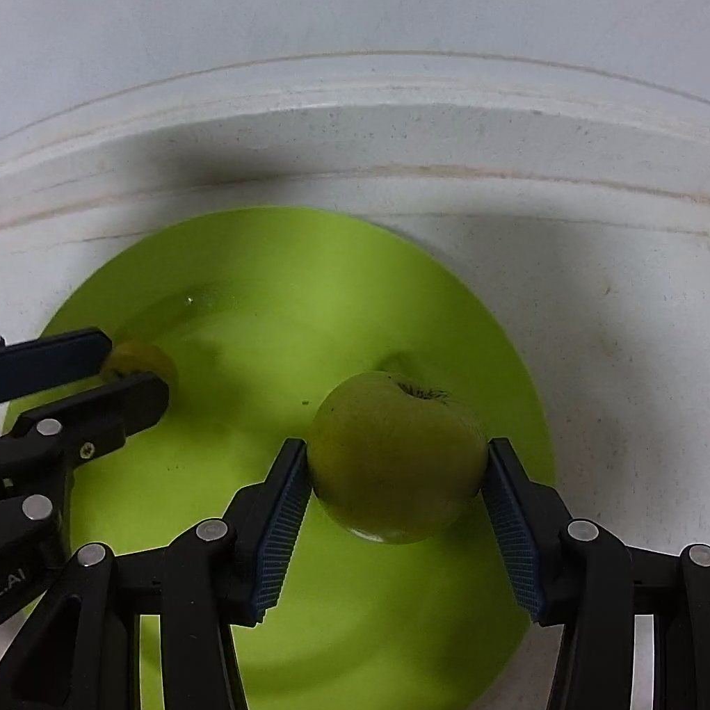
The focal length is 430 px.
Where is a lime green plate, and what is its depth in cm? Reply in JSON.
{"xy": [268, 304], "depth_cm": 16.5}
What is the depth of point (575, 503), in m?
0.14
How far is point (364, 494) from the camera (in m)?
0.10
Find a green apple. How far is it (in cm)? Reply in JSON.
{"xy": [396, 452], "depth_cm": 9.8}
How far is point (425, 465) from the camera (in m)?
0.10
